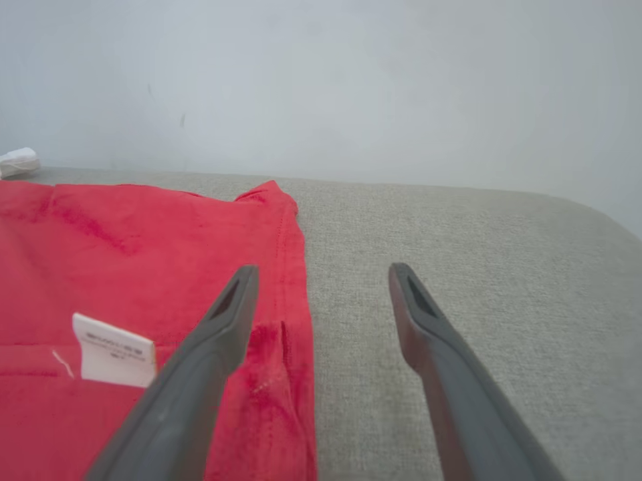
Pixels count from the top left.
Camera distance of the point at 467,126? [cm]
39.3cm.
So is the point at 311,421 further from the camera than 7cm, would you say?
Yes.
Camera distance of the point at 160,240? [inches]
8.6in.
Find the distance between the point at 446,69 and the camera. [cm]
36.2cm.
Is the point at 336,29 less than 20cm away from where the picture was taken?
No.
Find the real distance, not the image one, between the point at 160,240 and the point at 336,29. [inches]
11.1in.
